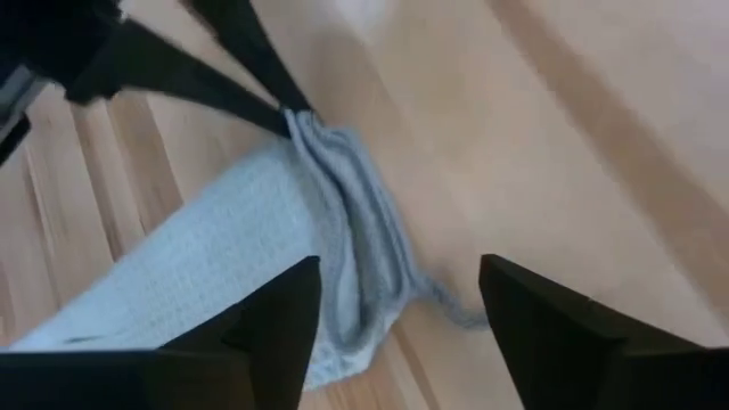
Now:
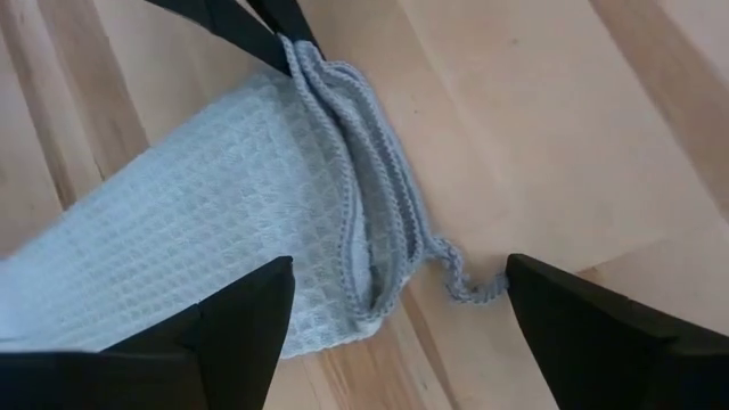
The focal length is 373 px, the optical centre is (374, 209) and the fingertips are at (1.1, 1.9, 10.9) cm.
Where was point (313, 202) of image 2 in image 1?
[318, 247]
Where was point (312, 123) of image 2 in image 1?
[313, 180]
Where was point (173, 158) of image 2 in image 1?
[202, 213]
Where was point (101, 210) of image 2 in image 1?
[144, 260]
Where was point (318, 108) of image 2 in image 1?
[316, 167]
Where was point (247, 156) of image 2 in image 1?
[262, 209]
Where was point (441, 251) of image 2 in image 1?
[426, 287]
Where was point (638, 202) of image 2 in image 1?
[596, 248]
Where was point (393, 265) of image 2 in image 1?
[378, 303]
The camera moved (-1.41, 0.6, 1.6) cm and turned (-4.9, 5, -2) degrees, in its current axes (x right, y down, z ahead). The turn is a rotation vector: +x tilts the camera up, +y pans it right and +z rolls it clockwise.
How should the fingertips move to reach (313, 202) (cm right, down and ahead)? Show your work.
In image 1: (318, 247)
Lens distortion: small
Corrected for the turn = (318, 247) rotated by (4.9, -5, 2) degrees = (284, 213)
Parallax in x = 284 - 313 = -29 px
Pixels from centre = 284 - 374 = -90 px
Depth = (focal length · move right - pixels from centre · move ahead) / parallax = (373 · (-1.41) - (-90) · 1.6) / (-29) = (-525.93 - (-144)) / (-29) = -381.93 / (-29) = 13.2 cm
Right of the camera = (x - centre x) · depth / focal length = (313 - 374) · 13.2 / 373 = -2.2 cm
Down from the camera = (y - centre y) · depth / focal length = (202 - 209) · 13.2 / 373 = -0.2 cm
Offset = (right, down, depth) - fingertips = (-2.2, -0.2, 13.2) - (1.1, 1.9, 10.9) = (-3.3, -2.1, 2.3) cm
Between the fingers? no
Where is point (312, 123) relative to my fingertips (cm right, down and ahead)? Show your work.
In image 1: (313, 180)
Lens distortion: small
Corrected for the turn = (313, 180) rotated by (4.9, -5, 2) degrees = (280, 144)
Parallax in x = 280 - 312 = -32 px
Pixels from centre = 280 - 374 = -94 px
Depth = (focal length · move right - pixels from centre · move ahead) / parallax = (373 · (-1.41) - (-94) · 1.6) / (-32) = (-525.93 - (-150.4)) / (-32) = -375.53 / (-32) = 11.7 cm
Right of the camera = (x - centre x) · depth / focal length = (312 - 374) · 11.7 / 373 = -1.9 cm
Down from the camera = (y - centre y) · depth / focal length = (123 - 209) · 11.7 / 373 = -2.7 cm
Offset = (right, down, depth) - fingertips = (-1.9, -2.7, 11.7) - (1.1, 1.9, 10.9) = (-3.0, -4.6, 0.8) cm
Between the fingers? no
